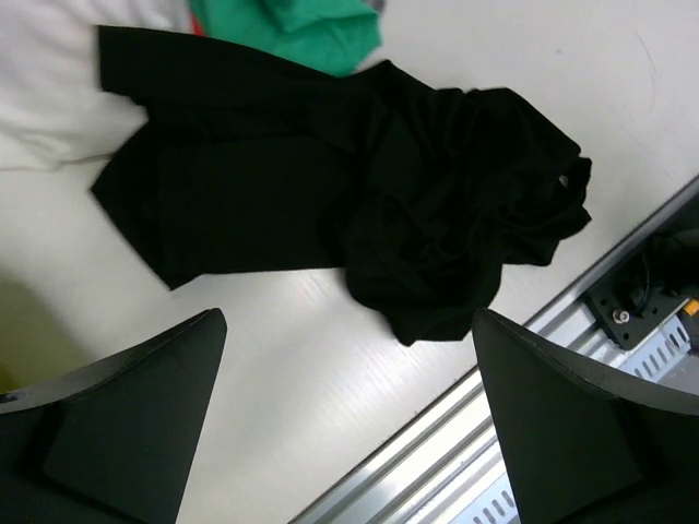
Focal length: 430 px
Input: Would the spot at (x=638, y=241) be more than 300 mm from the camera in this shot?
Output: Yes.
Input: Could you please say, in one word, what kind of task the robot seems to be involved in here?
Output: Laundry
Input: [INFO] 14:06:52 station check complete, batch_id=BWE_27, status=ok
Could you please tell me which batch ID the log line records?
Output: The batch ID is BWE_27.
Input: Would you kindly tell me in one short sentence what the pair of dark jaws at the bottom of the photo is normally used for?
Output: They are normally used for gripping and picking up objects.
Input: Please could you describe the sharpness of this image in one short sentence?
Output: The image is somewhat soft, with noticeable blur towards the left side.
